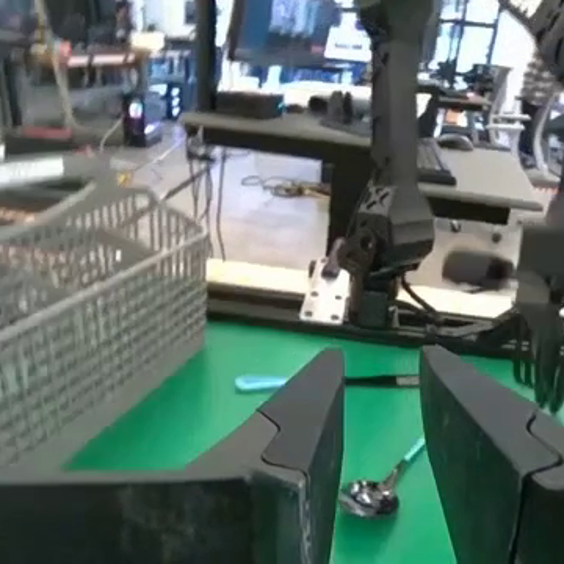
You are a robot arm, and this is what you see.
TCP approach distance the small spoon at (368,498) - 20 centimeters
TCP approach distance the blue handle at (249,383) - 34 centimeters
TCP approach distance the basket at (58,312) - 22 centimeters
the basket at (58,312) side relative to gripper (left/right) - left
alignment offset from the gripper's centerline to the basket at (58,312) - 20 centimeters left, then 8 centimeters down
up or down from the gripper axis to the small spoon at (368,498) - down
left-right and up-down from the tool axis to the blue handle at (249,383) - 10 centimeters left, then 20 centimeters down
